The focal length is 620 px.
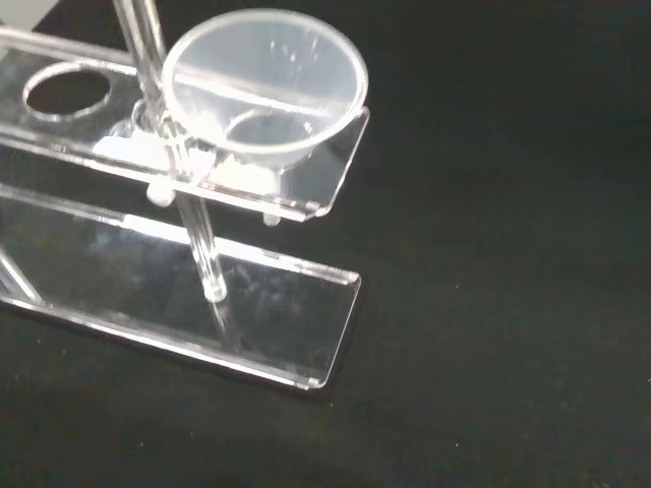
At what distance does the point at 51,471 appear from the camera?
386mm

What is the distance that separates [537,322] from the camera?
448 mm

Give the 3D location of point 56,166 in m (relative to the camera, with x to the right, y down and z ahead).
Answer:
(-0.236, -0.069, 0.544)

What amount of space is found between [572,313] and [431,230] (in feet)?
0.398

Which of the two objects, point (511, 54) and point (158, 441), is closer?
point (158, 441)

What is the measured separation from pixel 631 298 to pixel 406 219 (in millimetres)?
176

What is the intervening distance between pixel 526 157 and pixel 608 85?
0.139 metres

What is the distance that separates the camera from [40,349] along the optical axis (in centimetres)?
43.8

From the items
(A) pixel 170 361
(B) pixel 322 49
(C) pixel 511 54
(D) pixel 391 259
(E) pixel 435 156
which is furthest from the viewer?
(C) pixel 511 54

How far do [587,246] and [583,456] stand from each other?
171 mm

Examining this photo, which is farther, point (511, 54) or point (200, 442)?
point (511, 54)

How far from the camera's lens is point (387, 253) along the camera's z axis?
48.7cm

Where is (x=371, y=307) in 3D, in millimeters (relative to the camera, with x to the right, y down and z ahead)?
(32, 46, 456)

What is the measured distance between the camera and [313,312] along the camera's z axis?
1.480 feet

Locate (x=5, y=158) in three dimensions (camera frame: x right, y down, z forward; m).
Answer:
(-0.283, -0.077, 0.550)

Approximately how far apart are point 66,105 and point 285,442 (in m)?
0.392

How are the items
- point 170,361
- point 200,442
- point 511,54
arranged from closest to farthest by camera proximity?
1. point 200,442
2. point 170,361
3. point 511,54

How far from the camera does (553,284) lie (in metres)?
0.469

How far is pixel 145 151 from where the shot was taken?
0.305 metres

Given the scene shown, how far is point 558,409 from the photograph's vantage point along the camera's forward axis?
0.409 metres

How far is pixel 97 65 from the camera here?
335 millimetres

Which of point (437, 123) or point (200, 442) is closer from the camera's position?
point (200, 442)

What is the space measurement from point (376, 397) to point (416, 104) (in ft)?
0.996
